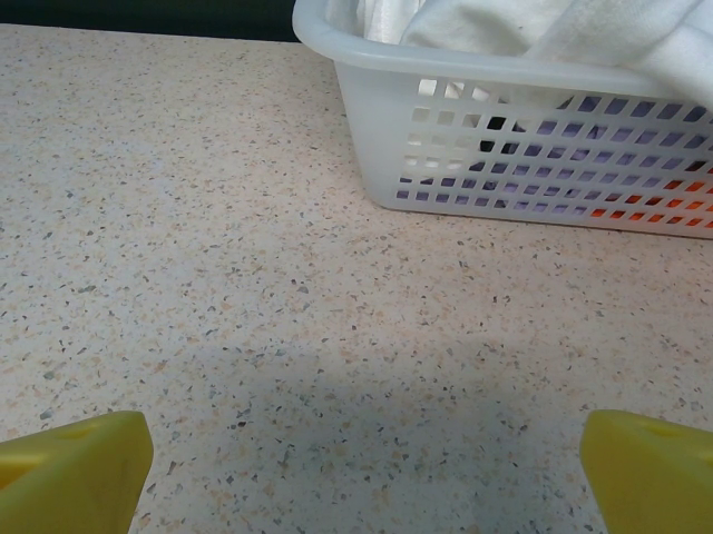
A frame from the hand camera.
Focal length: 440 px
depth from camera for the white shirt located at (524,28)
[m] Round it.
0.16m.
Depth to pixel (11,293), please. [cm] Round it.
20cm.
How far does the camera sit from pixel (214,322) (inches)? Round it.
8in.
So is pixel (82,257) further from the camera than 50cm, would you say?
Nope.
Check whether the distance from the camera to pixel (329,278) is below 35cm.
Yep.
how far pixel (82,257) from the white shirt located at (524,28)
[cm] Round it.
22cm.
